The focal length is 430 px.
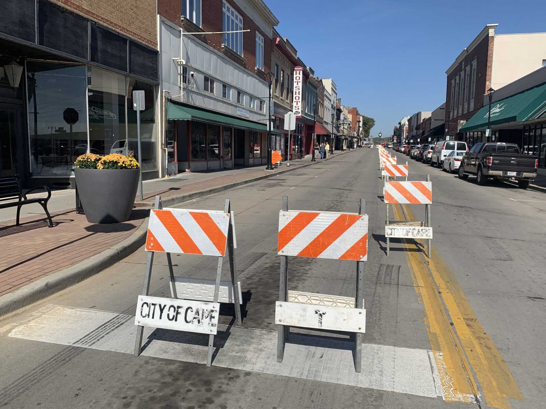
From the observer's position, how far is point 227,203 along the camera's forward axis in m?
4.09

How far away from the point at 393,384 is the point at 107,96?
47.6 feet

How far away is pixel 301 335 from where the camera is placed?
13.4 ft

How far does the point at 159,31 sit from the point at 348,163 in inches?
975

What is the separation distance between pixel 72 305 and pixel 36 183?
1015 cm

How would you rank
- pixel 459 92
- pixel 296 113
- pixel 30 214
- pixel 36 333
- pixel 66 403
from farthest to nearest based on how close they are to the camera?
pixel 459 92 → pixel 296 113 → pixel 30 214 → pixel 36 333 → pixel 66 403

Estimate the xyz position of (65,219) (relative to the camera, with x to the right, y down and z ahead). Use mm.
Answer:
(-4338, 311, 9031)

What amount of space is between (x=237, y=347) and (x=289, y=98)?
136 ft

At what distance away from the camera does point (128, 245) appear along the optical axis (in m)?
7.00

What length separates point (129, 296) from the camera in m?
5.12

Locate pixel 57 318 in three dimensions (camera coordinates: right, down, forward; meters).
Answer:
(-2.23, 1.18, 4.46)

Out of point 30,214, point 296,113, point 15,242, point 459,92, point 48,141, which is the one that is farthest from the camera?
point 459,92

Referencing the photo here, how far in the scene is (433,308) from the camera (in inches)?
188

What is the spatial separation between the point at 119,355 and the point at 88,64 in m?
12.5

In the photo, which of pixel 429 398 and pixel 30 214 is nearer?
pixel 429 398

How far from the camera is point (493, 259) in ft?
22.7

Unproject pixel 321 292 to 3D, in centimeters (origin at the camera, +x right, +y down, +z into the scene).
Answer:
(59, 106, 523)

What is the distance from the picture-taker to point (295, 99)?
43.4m

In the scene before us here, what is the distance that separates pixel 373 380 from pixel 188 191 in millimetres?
11463

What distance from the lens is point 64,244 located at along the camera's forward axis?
22.5ft

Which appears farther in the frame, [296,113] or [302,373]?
[296,113]

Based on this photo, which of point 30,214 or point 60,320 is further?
point 30,214

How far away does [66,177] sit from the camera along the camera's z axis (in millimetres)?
14086
